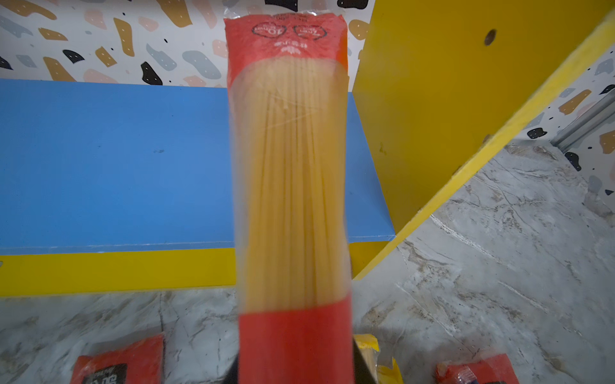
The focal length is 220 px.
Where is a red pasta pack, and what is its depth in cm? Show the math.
Pixel: (133, 364)
Endpoints: (77, 359), (162, 359)
Span in the image = 162 - 77 = 85 px
True span ≈ 9.1 cm
Distance = focal length * true span / span in the image = 220 * 9.1 / 85 = 23.6 cm
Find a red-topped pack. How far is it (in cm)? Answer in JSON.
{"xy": [298, 35], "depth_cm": 12.5}
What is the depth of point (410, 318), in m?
0.288
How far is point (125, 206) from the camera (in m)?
0.181
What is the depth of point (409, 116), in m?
0.162
